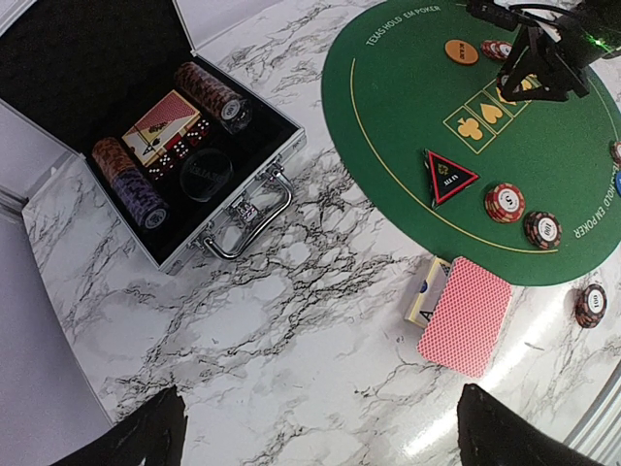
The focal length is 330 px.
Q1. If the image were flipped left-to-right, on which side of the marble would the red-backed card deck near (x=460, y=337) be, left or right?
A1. left

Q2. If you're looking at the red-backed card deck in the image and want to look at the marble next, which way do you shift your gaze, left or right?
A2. left

